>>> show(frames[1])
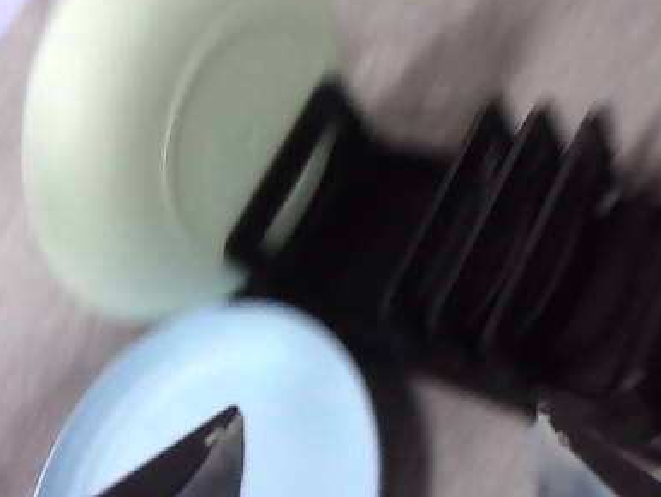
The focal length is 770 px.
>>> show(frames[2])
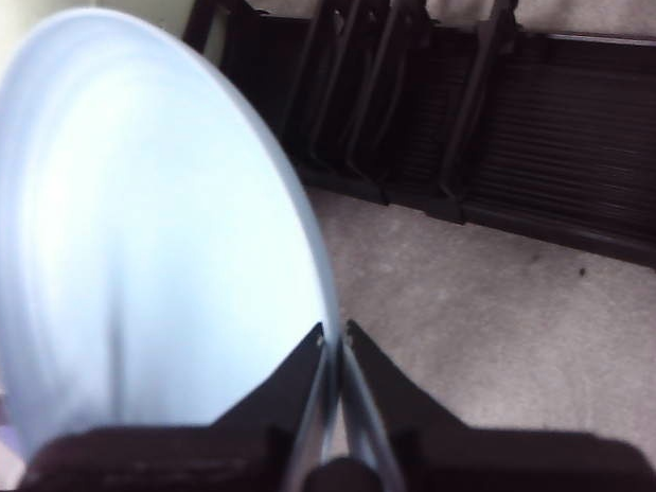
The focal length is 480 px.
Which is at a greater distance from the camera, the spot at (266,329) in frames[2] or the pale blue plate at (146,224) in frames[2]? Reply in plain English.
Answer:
The pale blue plate at (146,224) in frames[2], by depth.
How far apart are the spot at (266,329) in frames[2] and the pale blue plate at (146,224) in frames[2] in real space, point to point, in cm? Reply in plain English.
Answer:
Around 7.3 cm.
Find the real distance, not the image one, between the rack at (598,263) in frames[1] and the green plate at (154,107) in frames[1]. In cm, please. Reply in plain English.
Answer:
Close to 19.1 cm.
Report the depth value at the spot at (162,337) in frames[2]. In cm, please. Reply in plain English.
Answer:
19.8 cm.
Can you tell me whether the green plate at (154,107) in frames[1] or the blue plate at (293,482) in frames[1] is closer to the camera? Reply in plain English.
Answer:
That's the green plate.
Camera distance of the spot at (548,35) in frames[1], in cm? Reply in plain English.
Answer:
I'd estimate 42.1 cm.
